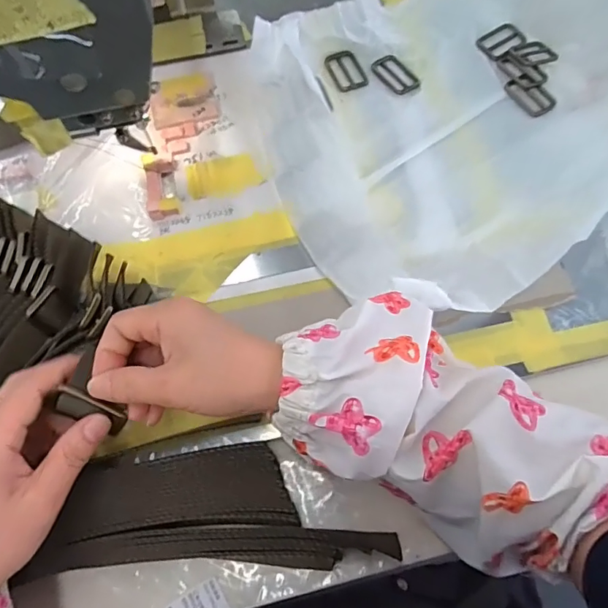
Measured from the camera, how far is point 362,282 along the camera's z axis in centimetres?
34.8

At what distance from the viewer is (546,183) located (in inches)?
14.78

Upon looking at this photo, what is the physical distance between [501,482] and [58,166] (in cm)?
40.7

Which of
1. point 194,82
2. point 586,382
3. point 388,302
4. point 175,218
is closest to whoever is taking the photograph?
point 388,302

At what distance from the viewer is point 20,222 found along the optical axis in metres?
0.344

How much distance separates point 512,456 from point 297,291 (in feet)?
0.615

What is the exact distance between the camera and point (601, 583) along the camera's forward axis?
0.223 meters

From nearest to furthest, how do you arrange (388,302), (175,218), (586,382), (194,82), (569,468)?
(569,468) < (388,302) < (586,382) < (175,218) < (194,82)

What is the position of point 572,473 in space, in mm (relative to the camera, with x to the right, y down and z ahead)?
(131, 83, 233)

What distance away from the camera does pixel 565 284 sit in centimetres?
35.7

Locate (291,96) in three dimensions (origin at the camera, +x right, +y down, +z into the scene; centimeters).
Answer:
(-1.0, -17.8, 41.0)

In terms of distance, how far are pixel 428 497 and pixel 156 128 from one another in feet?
1.182

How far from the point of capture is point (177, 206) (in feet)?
1.277

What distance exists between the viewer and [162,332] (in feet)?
0.835

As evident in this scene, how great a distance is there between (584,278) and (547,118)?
0.151 m

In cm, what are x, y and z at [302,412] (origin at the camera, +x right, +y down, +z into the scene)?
(-0.1, 5.6, 24.7)

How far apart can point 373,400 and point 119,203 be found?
0.927ft

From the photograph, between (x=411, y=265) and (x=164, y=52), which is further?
(x=164, y=52)

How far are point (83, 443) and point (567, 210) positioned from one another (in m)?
0.364

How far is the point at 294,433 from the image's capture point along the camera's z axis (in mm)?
262

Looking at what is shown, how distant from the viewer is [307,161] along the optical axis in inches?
15.49

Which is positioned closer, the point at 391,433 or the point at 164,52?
the point at 391,433

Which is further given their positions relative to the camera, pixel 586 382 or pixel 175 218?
pixel 175 218
